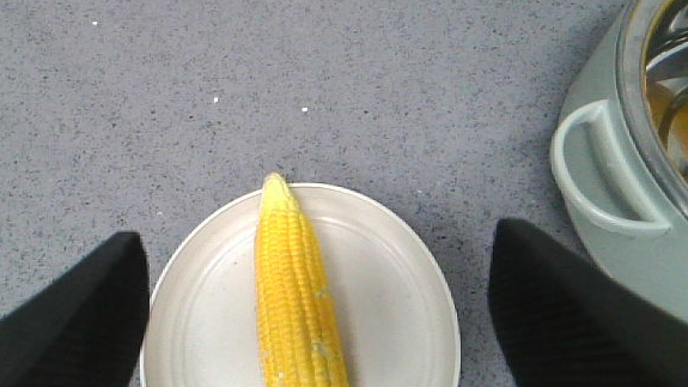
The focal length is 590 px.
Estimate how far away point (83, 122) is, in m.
0.482
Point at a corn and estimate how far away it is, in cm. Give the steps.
Pixel: (300, 346)
Edge pixels: (258, 307), (331, 298)
Size in pixels = sqrt((331 - 258)**2 + (307 - 298)**2) = 74 px
Actual size ~ 4.5 cm
Distance = focal length * actual size / size in pixels = 590 * 4.5 / 74 = 35.9 cm
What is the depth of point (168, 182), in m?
0.449
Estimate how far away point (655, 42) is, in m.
0.354
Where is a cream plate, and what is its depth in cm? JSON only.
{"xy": [396, 313], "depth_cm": 38.5}
